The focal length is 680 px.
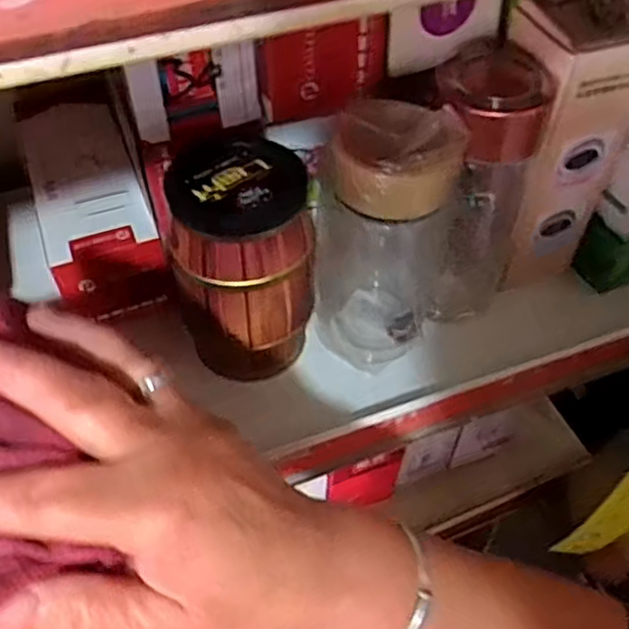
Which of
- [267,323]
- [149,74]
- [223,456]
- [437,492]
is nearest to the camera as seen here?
[223,456]

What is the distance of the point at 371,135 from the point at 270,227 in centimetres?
6.9

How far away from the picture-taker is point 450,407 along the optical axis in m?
0.435

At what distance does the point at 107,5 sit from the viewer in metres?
0.128

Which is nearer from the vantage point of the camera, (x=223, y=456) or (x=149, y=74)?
(x=223, y=456)

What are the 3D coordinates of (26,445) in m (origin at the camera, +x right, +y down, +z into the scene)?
(-0.094, 0.043, 0.221)

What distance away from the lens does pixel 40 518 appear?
206mm

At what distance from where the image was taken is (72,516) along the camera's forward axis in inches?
8.22

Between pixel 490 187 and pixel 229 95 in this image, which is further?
pixel 490 187

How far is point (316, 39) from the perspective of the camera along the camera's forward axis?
35.7 cm

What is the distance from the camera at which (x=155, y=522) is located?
21.4 cm

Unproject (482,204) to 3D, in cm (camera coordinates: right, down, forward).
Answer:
(10.7, -7.0, 42.9)

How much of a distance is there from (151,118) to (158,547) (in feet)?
0.764

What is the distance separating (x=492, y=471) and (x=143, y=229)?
48.9 centimetres

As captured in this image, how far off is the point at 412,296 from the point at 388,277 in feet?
0.068

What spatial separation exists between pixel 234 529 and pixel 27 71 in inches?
6.07

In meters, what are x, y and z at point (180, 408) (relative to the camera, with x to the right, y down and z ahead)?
(-0.050, 0.035, 0.250)

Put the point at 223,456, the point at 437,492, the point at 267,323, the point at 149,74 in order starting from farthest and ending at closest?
the point at 437,492
the point at 267,323
the point at 149,74
the point at 223,456

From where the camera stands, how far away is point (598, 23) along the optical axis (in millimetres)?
362

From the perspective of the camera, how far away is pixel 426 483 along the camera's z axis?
774mm

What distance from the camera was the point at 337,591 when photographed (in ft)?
0.794

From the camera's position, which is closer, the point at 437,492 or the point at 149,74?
the point at 149,74

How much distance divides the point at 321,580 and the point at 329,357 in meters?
0.226
